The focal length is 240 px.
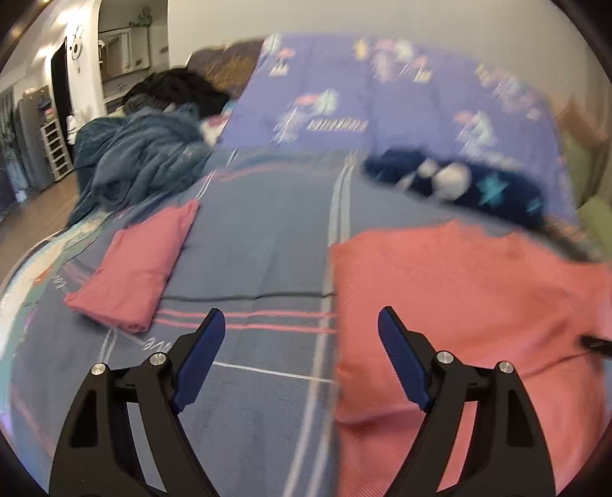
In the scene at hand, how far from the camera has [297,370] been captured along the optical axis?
0.146 m

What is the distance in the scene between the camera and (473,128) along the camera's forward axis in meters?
0.568

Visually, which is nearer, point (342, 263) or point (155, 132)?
point (342, 263)

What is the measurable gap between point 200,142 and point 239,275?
0.560 m

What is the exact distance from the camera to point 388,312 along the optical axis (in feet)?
0.332

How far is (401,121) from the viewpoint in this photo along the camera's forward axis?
0.598 m

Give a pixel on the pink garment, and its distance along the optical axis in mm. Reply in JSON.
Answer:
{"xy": [459, 306], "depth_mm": 158}

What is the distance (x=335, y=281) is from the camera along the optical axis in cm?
18.8

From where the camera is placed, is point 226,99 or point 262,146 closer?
point 262,146

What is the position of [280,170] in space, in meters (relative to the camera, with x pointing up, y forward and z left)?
(0.153, 0.440, 0.045)

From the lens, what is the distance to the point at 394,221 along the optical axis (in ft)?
0.851

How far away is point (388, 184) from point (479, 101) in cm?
76.1

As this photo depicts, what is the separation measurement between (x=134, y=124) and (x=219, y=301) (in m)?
0.641

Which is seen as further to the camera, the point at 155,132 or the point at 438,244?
the point at 155,132

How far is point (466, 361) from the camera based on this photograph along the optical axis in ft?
0.406

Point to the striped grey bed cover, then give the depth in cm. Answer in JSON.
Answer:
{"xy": [264, 237], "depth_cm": 28.8}

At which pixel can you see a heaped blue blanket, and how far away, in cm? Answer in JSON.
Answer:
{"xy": [142, 161], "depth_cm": 46.5}

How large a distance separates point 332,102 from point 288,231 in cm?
63.7

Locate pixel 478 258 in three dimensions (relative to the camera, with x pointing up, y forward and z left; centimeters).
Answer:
(-0.9, 19.3, -17.8)

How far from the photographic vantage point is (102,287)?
28.0 cm
